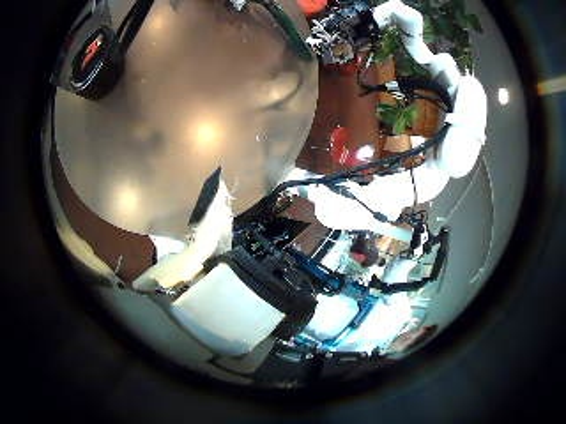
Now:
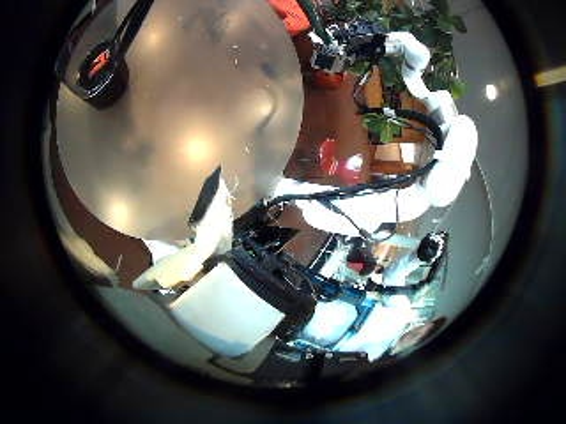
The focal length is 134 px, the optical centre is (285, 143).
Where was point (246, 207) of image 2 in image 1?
[257, 198]
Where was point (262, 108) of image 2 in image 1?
[275, 93]
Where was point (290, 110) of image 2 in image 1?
[304, 95]
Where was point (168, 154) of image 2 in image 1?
[174, 144]
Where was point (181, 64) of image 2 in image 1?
[185, 47]
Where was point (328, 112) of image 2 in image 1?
[340, 99]
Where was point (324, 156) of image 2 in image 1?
[335, 145]
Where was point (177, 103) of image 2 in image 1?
[182, 89]
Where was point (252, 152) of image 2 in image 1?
[264, 140]
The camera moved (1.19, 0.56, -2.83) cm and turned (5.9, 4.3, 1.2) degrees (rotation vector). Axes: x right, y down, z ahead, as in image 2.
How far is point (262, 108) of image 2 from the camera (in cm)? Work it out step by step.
In image 1: (275, 93)
Lens distortion: small
Without the rotation = (275, 93) rotated by (-5.9, -4.3, -1.2) degrees = (264, 108)
Shift in x = 264 - 262 = 2 px, too small to triangulate
Estimated depth: about 42.2 cm
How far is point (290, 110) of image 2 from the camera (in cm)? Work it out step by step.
In image 1: (304, 95)
Lens distortion: small
Without the rotation = (304, 95) rotated by (-5.9, -4.3, -1.2) degrees = (293, 110)
Shift in x = 293 - 290 = 3 px, too small to triangulate
Estimated depth: about 52.5 cm
